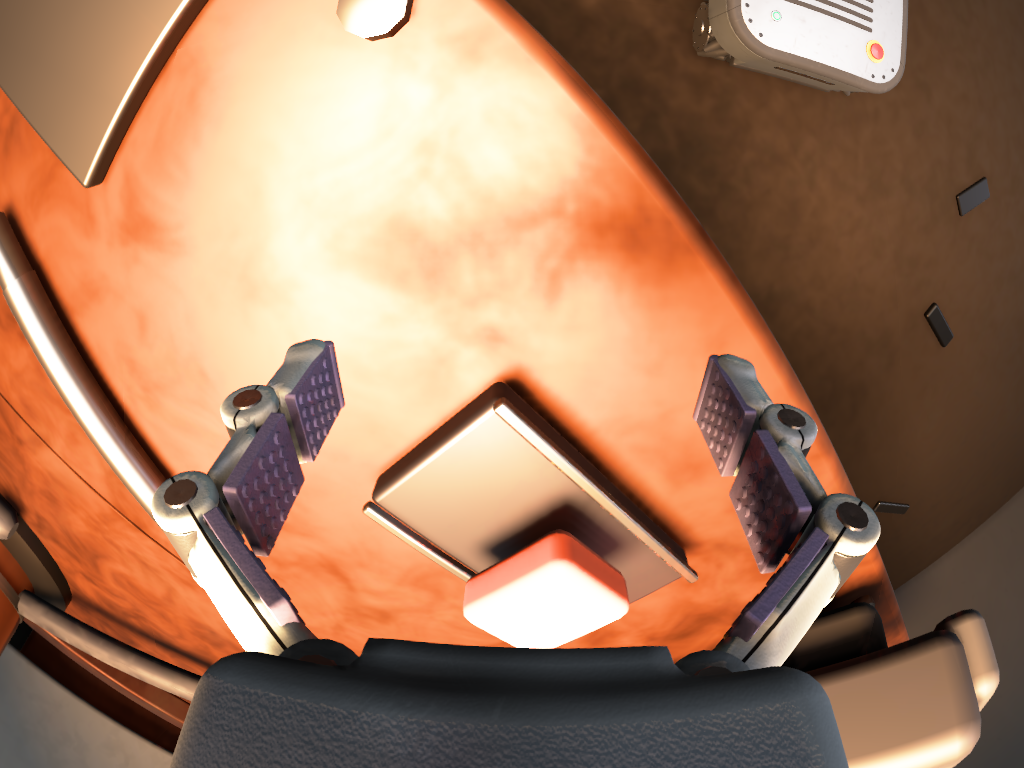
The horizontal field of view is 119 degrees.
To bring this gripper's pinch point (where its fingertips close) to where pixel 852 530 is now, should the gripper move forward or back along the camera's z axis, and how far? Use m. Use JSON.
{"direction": "back", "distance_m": 0.063}

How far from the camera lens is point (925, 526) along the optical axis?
5.319 ft

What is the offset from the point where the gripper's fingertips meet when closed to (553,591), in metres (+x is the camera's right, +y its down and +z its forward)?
(0.017, 0.097, 0.074)

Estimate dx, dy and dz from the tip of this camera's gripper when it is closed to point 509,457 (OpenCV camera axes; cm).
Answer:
(-0.4, 3.7, 9.8)

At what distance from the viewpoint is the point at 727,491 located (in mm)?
281

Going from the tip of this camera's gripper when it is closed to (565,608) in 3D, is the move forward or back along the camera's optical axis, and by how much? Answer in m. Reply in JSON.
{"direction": "forward", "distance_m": 0.081}

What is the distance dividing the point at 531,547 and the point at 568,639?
6.1 centimetres

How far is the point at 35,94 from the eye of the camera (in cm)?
14.2

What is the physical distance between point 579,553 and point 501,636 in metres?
0.07

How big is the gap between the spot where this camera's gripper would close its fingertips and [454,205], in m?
0.10

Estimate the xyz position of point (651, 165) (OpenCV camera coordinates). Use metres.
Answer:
(0.060, -0.094, 0.194)

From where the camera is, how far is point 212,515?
7.8cm

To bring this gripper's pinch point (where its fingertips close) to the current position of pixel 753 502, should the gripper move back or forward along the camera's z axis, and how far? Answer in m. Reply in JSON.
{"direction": "back", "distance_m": 0.038}

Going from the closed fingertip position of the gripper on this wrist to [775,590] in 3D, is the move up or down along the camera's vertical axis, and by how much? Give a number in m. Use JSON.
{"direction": "down", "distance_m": 0.036}

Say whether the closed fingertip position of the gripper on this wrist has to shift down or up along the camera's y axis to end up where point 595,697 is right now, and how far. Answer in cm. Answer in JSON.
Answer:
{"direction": "down", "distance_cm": 3.5}

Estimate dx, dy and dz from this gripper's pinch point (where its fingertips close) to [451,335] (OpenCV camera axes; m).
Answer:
(-0.031, -0.021, 0.093)

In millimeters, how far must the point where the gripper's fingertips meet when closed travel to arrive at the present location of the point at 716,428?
57

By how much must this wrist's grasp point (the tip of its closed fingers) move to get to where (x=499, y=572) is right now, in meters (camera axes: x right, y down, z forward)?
(-0.009, 0.095, 0.093)

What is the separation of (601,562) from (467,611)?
2.82 inches

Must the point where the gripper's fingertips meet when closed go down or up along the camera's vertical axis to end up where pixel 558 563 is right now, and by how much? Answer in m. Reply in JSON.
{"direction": "down", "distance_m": 0.082}
